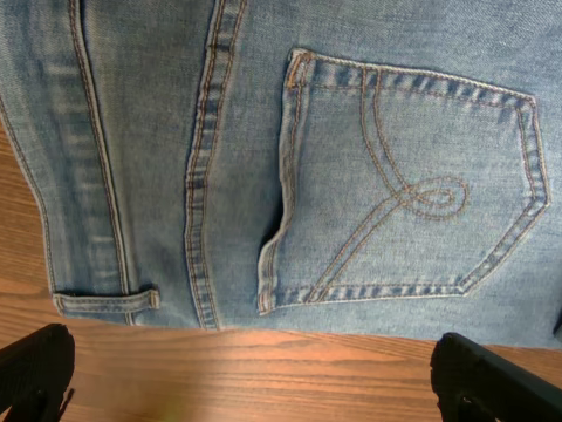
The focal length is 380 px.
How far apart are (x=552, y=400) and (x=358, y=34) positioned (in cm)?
15.4

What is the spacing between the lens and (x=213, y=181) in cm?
20.0

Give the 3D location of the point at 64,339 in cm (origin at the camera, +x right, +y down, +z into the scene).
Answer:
(-5.3, 3.2, 9.0)

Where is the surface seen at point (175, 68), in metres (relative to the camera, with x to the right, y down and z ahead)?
(-0.049, -0.066, 0.172)

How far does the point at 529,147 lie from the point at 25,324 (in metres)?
0.331

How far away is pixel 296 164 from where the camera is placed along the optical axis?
7.84 inches

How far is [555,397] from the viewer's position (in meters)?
0.065

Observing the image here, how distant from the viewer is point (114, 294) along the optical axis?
231 mm

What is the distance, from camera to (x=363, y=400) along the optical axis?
0.969ft

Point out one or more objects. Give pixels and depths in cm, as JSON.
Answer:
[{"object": "stitched back pocket", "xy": [408, 201], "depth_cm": 21.2}]

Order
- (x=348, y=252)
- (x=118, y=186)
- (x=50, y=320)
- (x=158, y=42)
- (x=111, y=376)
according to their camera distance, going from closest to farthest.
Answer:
(x=158, y=42) → (x=118, y=186) → (x=348, y=252) → (x=50, y=320) → (x=111, y=376)

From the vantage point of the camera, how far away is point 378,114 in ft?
0.620

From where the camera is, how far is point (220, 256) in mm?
222

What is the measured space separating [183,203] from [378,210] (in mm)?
108

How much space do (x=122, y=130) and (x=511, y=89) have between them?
7.39 inches

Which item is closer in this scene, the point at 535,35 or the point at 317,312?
the point at 535,35

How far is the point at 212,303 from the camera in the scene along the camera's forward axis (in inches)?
9.33

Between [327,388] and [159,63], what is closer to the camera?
[159,63]
